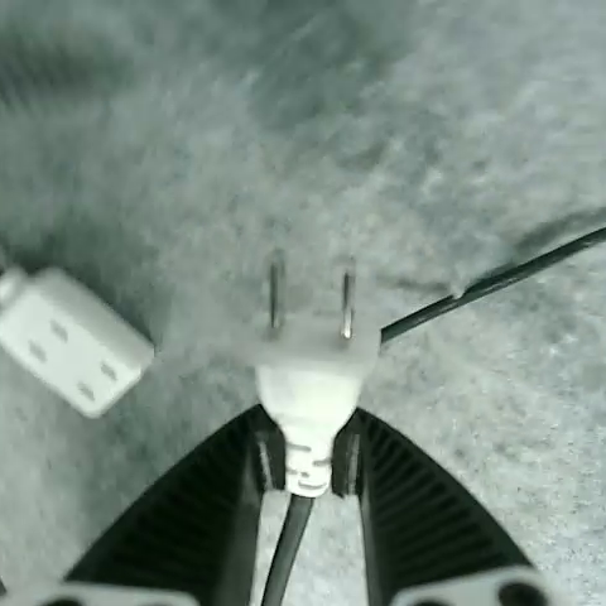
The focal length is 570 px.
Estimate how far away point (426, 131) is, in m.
0.19
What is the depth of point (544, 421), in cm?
23.7
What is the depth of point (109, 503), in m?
0.25
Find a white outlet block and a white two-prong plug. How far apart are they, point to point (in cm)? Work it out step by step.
White outlet block: pixel (67, 340), depth: about 19.9 cm
White two-prong plug: pixel (311, 378), depth: about 10.5 cm
Gap across the image: about 9.1 cm
Depth gap = 19.9 - 10.5 = 9.4 cm
Total distance = sqrt(gap across the image^2 + depth gap^2) = sqrt(9.1^2 + 9.4^2) = 13.1 cm
